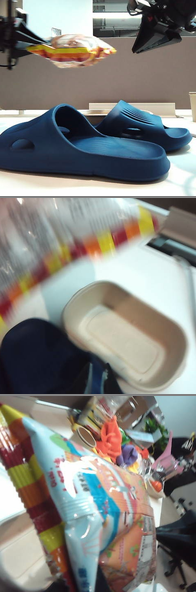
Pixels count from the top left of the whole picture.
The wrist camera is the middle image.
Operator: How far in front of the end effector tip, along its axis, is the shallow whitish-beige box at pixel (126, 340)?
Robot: 15.7cm.
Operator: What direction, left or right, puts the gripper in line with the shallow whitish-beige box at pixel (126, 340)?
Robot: Right.
